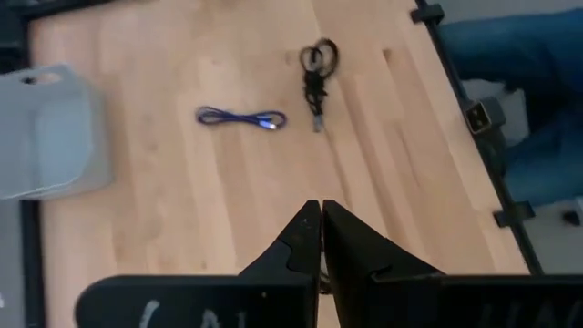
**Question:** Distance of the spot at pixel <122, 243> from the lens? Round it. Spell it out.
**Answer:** Forty-seven centimetres

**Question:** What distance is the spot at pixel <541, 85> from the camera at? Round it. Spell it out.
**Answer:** Seventy-seven centimetres

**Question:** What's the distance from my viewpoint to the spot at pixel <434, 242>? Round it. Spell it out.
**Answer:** Forty-five centimetres

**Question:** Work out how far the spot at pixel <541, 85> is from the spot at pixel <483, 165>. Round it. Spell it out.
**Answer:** Fifty centimetres

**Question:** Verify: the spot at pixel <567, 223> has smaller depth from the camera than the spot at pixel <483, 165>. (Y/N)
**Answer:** N

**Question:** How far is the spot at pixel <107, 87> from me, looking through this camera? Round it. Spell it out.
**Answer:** Fifty-three centimetres

